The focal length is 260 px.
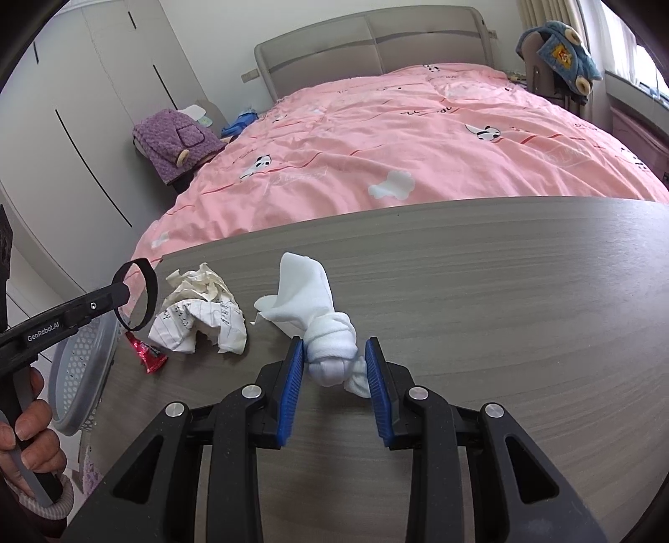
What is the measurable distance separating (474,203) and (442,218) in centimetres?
3.7

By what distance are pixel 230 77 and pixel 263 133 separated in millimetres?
1656

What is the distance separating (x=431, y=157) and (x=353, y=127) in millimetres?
324

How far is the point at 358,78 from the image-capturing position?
1.309m

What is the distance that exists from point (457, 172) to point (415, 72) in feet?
5.164

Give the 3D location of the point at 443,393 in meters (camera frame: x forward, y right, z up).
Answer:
(0.118, 0.057, -0.060)

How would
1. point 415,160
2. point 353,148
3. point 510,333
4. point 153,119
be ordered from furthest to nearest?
point 153,119 → point 353,148 → point 415,160 → point 510,333

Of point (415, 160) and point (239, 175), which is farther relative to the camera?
point (239, 175)

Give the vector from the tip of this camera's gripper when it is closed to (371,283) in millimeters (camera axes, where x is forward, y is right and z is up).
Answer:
(48, 24, 34)

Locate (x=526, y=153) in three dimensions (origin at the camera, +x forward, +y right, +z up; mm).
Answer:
(317, 336, 223)

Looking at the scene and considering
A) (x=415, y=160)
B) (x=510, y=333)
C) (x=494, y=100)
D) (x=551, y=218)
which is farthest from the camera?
(x=494, y=100)

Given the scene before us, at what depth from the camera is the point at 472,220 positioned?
18.4cm

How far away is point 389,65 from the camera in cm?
141.6

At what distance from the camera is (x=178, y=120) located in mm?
1111

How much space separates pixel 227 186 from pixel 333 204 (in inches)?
14.42

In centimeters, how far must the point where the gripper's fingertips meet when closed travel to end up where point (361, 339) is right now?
2.8

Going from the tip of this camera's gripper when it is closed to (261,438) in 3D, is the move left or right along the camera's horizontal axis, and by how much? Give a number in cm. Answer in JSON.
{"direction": "left", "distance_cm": 2.2}

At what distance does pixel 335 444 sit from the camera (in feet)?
0.385

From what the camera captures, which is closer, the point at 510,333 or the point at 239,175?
the point at 510,333

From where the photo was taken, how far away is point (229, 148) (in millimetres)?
899

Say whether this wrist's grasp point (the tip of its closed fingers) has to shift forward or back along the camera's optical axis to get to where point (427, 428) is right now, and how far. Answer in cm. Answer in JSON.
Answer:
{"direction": "back", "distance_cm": 7.2}

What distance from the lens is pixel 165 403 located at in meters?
0.161

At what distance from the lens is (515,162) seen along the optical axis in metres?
0.320

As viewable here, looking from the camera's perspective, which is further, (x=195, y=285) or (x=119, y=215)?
(x=119, y=215)

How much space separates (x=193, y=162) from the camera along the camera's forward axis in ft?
4.020

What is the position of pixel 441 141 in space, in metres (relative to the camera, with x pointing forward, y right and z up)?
(0.396, 0.197, 0.255)

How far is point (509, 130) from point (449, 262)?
18.52 inches
